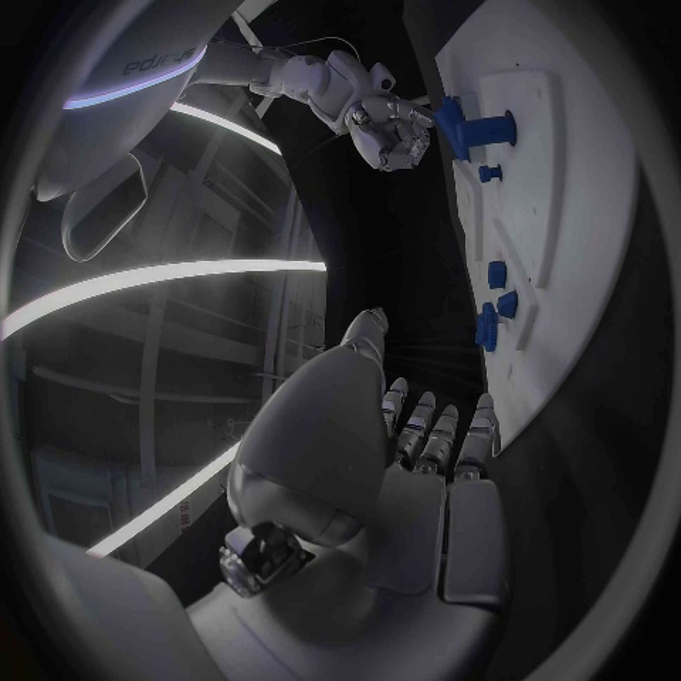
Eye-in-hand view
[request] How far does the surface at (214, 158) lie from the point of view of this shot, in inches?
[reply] Close to 64.4 in.
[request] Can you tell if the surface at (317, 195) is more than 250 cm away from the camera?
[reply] Nope.
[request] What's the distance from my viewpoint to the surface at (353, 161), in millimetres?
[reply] Around 1055 mm.
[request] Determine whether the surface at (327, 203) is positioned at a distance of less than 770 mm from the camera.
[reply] Nope.
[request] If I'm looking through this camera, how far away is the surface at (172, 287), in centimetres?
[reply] About 145.4 cm.
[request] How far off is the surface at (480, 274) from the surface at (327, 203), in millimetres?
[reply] Estimated: 1407 mm.
